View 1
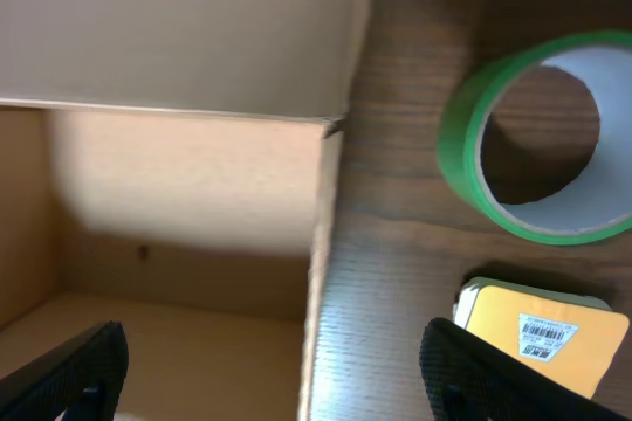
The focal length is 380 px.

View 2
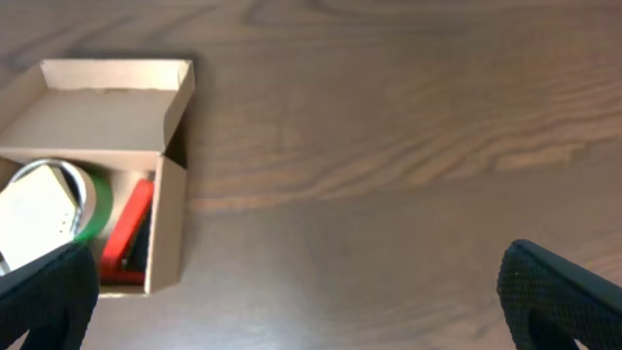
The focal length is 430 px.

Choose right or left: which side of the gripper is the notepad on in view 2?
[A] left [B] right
[A] left

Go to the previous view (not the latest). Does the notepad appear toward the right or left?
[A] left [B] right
[B] right

